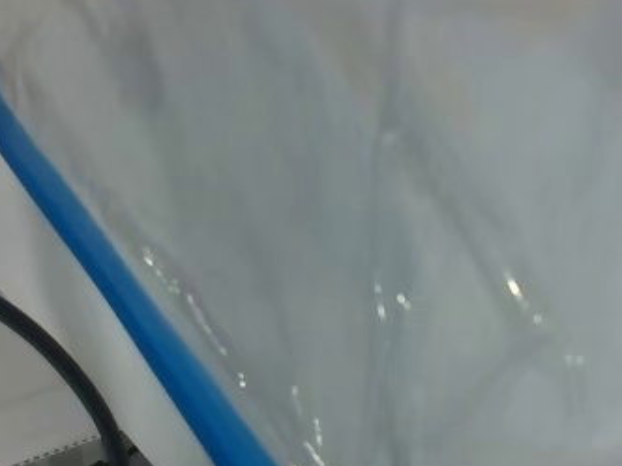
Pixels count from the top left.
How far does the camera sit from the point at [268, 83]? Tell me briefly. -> The z-distance from the camera to the point at [268, 83] is 348 millimeters.
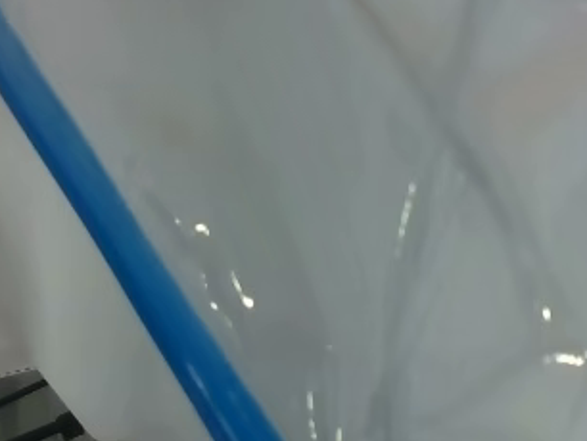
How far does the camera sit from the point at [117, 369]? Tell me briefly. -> The z-distance from the camera to the point at [117, 369] is 550 millimeters.
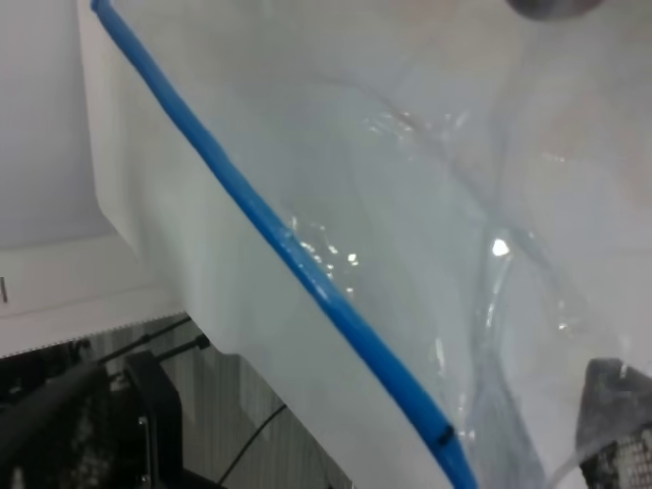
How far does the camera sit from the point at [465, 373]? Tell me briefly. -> The z-distance from the camera to the point at [465, 373] is 301 millimeters.
